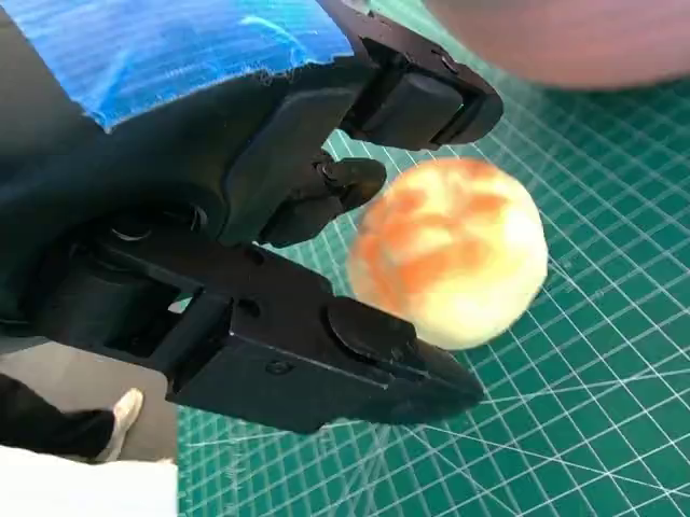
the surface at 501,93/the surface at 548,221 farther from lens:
the surface at 501,93
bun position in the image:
453,253
